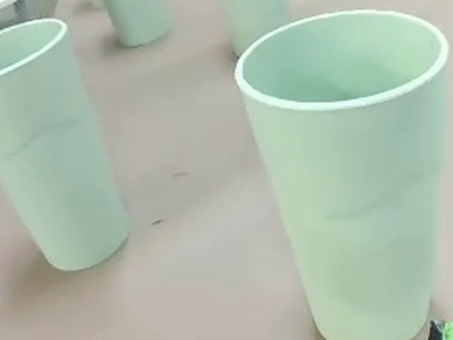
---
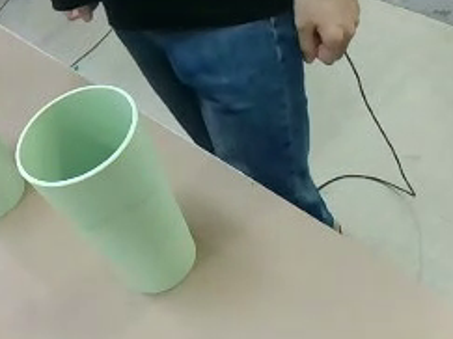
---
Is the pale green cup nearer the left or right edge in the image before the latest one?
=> Right
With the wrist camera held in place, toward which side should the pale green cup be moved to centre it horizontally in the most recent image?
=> Right
